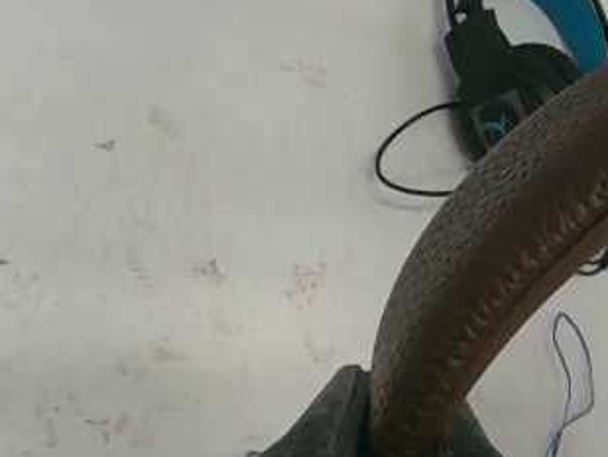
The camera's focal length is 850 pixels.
distance camera to pixel (x=363, y=406): 11.8 cm
pixel (x=278, y=339) camera depth: 55.9 cm
pixel (x=185, y=97) observed depth: 55.2 cm
pixel (x=459, y=320) camera depth: 9.6 cm
camera range gap pixel (x=128, y=300) over pixel (x=551, y=125): 40.9 cm
camera range to pixel (x=329, y=272): 58.9 cm
